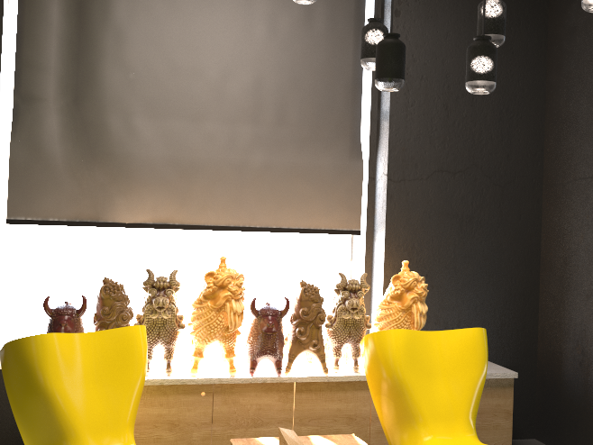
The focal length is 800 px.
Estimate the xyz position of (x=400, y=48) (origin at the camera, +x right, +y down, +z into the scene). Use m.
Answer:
(0.42, -0.71, 3.20)

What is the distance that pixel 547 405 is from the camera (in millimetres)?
5186

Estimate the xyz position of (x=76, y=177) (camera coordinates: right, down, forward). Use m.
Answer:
(-1.31, -0.27, 4.73)

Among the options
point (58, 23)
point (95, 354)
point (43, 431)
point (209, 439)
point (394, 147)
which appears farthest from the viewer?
point (394, 147)

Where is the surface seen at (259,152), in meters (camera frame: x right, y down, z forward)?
(-0.23, -0.44, 5.00)

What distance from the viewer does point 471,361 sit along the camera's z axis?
13.1 ft

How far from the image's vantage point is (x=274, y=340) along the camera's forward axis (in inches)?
171

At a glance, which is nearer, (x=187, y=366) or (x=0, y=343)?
(x=187, y=366)

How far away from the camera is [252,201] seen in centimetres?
500

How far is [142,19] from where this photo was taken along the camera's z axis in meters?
4.78

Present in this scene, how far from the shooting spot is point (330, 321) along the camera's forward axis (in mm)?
4567

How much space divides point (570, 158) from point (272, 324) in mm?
2189

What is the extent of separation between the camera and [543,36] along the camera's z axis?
5266mm

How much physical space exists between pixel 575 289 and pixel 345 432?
1.67 metres

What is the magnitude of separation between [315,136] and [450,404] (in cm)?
197

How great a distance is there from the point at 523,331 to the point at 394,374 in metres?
1.77

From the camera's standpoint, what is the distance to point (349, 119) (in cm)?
516

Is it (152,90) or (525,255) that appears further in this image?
(525,255)

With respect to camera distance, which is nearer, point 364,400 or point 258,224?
point 364,400

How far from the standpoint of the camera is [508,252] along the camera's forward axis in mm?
5237

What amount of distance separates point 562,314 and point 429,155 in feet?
4.29

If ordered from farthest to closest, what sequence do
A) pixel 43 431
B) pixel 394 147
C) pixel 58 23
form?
pixel 394 147
pixel 58 23
pixel 43 431

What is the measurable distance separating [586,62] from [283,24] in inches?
74.5
